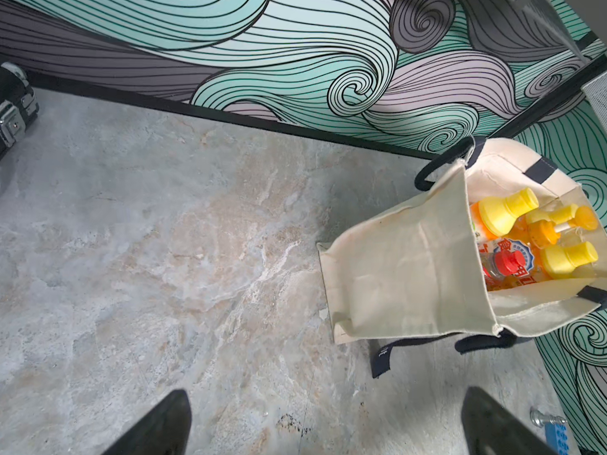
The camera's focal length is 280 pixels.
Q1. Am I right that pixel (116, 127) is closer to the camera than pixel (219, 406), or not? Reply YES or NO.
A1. NO.

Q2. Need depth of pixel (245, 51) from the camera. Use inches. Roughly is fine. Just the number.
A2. 17

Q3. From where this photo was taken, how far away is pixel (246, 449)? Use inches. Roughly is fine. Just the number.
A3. 12

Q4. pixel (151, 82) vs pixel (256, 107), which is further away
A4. pixel (256, 107)

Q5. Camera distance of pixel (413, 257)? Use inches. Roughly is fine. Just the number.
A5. 11

